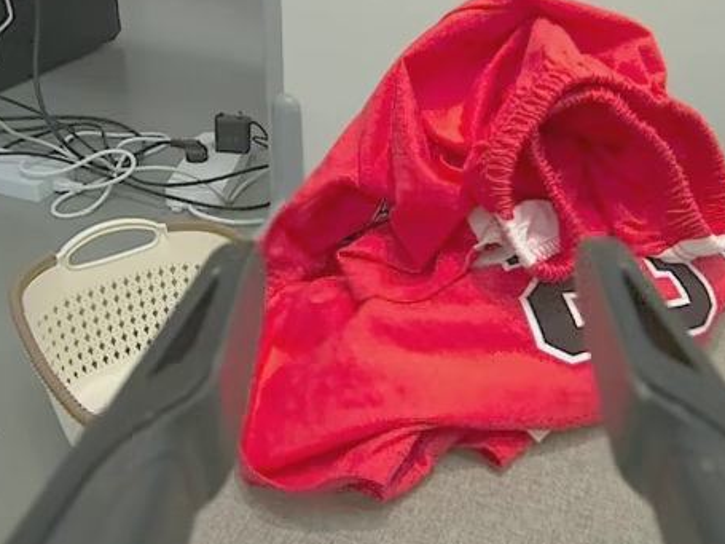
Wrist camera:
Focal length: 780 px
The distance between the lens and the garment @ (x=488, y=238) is 313 mm.
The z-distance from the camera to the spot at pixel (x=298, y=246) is 385 mm.
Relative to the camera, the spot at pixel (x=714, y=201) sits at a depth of 319 mm.
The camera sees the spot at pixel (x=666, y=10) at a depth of 724 mm.
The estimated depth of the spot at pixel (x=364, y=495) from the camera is 283 mm.
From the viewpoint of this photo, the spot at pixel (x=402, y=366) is 299 mm away.
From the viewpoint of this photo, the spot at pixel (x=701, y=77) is 740 mm away.
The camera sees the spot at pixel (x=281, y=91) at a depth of 971 mm.
